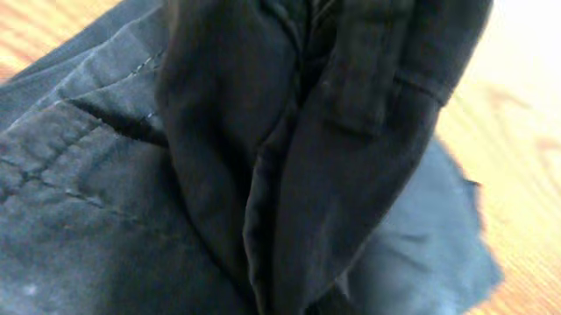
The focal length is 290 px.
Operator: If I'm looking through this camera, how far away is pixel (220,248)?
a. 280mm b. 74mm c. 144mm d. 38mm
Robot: c
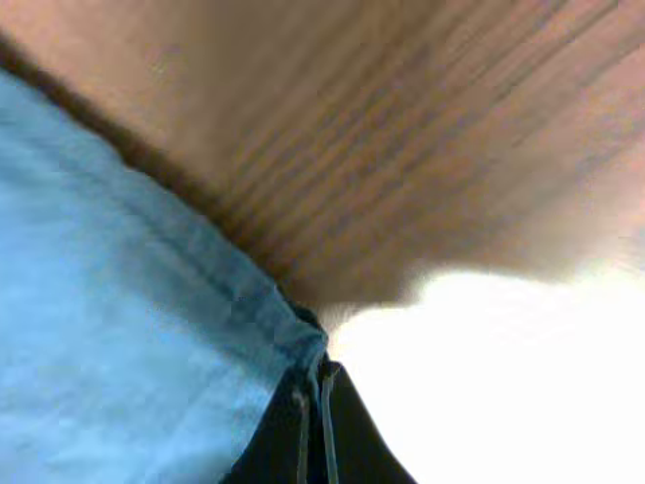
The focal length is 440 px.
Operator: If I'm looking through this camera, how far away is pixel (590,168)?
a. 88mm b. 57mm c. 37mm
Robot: a
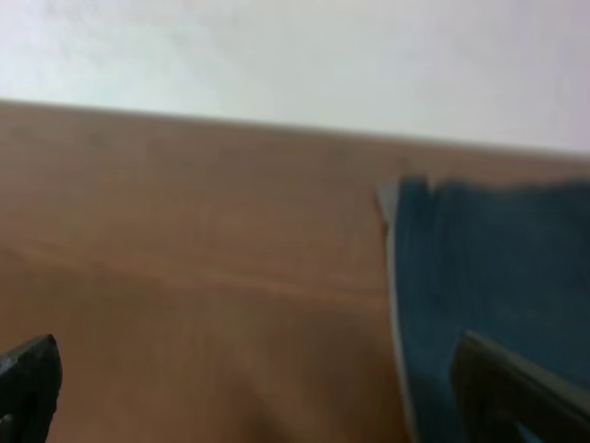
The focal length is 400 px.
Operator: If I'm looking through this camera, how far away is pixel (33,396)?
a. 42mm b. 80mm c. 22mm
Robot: b
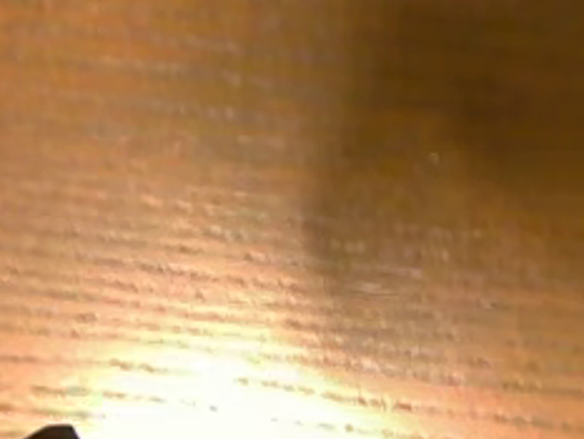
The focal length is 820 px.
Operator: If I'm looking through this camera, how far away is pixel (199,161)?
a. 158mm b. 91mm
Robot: a
